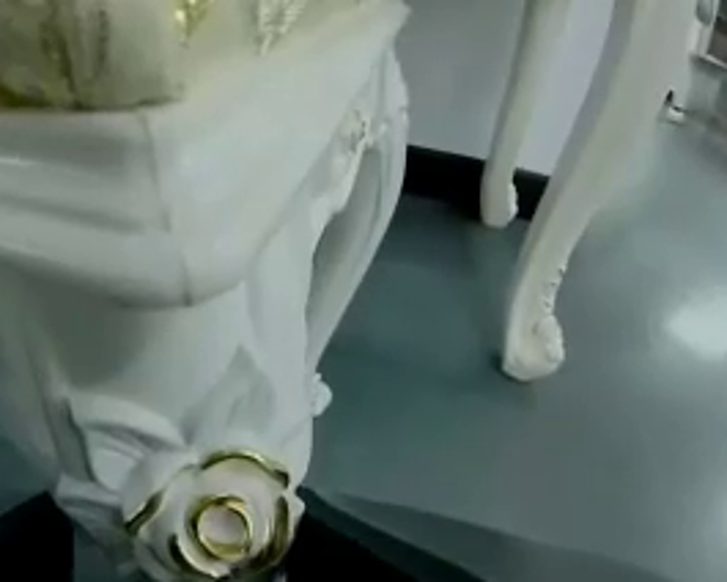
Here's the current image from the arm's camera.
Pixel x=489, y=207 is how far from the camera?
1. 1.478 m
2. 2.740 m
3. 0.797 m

3

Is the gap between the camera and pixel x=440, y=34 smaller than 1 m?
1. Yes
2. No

1

